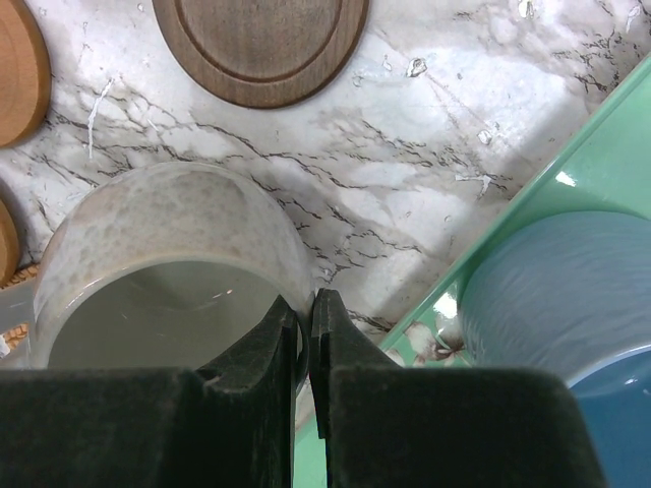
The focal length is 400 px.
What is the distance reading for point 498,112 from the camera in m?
0.17

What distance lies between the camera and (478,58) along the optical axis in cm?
16.1

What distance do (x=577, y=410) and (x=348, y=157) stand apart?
16.1 cm

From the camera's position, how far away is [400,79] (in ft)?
0.55

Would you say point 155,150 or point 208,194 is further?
point 155,150

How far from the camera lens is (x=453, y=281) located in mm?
194

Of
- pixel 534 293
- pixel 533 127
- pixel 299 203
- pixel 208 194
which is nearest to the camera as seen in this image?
pixel 208 194

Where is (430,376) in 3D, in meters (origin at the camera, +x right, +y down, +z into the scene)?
(0.009, 0.011, 0.034)

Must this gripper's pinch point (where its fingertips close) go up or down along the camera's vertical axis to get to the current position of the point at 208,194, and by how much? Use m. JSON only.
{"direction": "up", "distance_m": 0.034}

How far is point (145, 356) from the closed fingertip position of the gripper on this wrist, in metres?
0.07

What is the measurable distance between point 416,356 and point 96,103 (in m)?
0.21

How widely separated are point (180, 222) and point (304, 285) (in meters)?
0.04

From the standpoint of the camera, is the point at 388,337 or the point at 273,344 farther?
the point at 388,337

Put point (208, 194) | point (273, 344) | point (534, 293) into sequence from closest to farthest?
point (273, 344) < point (208, 194) < point (534, 293)

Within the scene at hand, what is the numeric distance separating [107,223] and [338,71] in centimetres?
10.9

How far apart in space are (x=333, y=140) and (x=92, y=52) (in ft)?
0.39

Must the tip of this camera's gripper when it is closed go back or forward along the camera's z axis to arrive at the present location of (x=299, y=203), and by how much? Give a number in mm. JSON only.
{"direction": "forward", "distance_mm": 48}

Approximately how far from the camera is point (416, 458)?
0.03 m

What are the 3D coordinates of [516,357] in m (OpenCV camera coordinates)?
(0.063, 0.037, 0.133)

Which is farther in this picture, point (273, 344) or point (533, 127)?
point (533, 127)

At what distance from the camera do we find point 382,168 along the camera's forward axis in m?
0.18

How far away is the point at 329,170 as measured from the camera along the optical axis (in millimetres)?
188

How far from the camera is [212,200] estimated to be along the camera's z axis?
121 mm

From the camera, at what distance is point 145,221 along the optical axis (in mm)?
109

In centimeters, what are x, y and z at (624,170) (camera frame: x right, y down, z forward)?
(12.4, -3.2, 16.5)

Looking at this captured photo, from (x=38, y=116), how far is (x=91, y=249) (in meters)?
0.13

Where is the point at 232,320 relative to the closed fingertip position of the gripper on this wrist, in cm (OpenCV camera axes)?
(-3.5, 1.5, 2.6)
